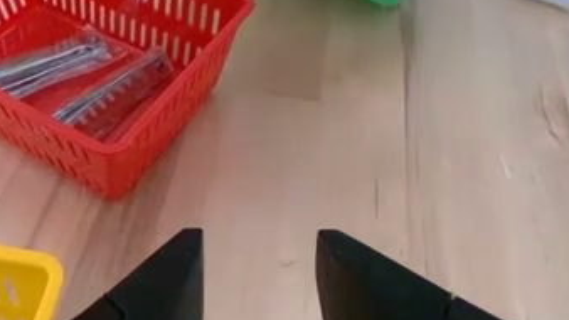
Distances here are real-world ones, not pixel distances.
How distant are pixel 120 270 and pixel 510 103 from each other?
0.758 ft

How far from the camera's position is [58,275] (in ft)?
0.513

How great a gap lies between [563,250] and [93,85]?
0.240m

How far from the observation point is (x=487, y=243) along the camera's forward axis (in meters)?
0.261

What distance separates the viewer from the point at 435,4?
14.58 inches

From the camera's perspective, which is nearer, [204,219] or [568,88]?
[204,219]

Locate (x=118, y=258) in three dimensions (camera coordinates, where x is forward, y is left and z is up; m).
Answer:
(0.224, 0.071, -0.042)

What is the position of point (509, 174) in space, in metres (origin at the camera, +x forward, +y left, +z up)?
(0.289, -0.111, -0.007)

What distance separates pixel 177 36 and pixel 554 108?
0.213m

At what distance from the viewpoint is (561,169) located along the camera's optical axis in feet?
0.972

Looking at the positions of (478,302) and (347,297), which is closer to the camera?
(347,297)

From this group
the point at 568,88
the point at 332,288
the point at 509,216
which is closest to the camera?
the point at 332,288

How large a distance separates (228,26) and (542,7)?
0.248m

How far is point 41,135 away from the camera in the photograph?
0.680ft

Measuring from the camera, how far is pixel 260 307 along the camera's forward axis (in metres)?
0.223

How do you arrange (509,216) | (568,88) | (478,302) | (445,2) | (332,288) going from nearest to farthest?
(332,288) < (478,302) < (509,216) < (568,88) < (445,2)

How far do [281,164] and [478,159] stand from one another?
0.102m

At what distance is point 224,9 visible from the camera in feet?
0.853

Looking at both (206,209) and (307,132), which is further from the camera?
(307,132)

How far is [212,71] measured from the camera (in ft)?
0.840

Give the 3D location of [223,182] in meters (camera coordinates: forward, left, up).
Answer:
(0.257, 0.030, -0.011)

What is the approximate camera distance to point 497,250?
26.0cm

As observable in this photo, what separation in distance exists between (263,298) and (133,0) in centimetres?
16.7
